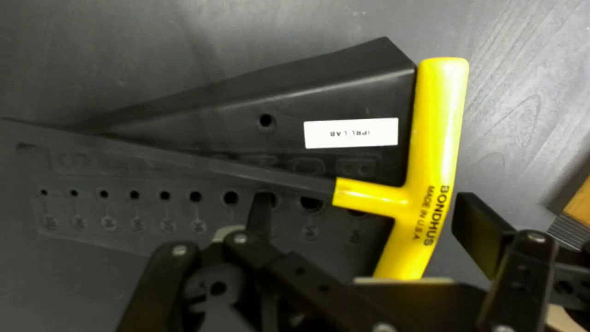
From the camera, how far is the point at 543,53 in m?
0.197

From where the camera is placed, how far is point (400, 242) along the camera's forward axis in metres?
0.146

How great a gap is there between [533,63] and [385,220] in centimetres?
13.5

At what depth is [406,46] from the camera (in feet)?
0.611

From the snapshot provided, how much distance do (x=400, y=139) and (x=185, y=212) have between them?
0.356 feet

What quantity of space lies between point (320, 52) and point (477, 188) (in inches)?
5.32

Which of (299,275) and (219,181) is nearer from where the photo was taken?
(299,275)

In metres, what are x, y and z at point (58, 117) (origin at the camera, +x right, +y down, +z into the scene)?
(-0.125, -0.026, 0.178)

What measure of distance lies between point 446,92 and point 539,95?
0.117m

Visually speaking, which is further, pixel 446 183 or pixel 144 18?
pixel 144 18

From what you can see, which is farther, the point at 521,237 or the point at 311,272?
the point at 521,237

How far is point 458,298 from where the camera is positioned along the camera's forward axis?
3.55 inches

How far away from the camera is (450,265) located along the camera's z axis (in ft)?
0.782

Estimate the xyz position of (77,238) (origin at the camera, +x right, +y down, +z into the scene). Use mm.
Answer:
(-116, 38, 179)

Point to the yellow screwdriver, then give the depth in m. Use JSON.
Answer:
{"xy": [368, 196], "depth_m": 0.144}

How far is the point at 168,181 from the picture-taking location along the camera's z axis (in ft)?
0.537

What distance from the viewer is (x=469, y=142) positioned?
0.210 m

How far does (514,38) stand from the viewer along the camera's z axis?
19.2cm
